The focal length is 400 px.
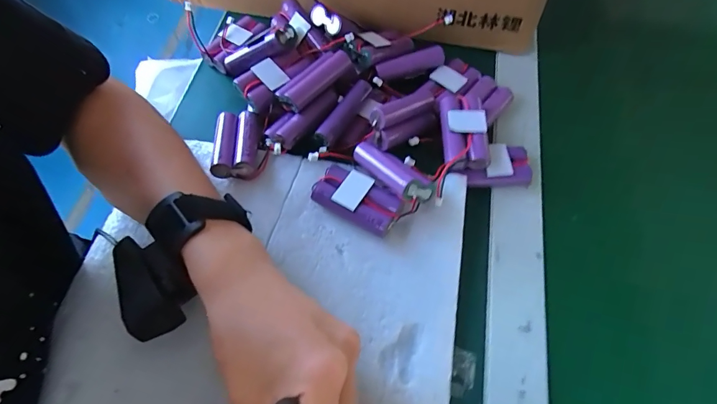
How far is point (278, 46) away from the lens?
352 millimetres

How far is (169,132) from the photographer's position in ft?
1.022

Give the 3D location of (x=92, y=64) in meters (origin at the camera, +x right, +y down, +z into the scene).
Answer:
(-0.195, -0.100, 0.294)

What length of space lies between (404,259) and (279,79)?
192 millimetres

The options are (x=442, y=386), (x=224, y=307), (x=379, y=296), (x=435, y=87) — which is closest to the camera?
(x=224, y=307)

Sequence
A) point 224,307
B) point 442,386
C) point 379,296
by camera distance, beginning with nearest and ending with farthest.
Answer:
point 224,307 < point 442,386 < point 379,296

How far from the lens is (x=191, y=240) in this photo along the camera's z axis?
23.7 centimetres

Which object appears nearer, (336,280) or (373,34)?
(336,280)

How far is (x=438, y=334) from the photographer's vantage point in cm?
27.3

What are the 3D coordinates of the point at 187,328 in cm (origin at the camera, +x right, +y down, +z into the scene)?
(-12.5, 9.2, 29.3)

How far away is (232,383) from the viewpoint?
0.215 meters

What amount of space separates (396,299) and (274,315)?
99 millimetres

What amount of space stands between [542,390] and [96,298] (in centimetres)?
32.0

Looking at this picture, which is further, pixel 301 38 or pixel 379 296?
pixel 301 38

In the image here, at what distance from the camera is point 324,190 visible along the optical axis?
1.031 ft

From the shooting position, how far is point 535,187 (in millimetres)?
340

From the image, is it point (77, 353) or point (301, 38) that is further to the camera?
point (301, 38)

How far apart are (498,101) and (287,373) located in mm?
289

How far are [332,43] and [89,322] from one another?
293 mm

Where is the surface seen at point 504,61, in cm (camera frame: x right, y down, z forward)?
(15.2, -14.6, 41.9)

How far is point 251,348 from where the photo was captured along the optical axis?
8.38 inches

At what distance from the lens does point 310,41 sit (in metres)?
0.375

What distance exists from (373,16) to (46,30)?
10.85 inches
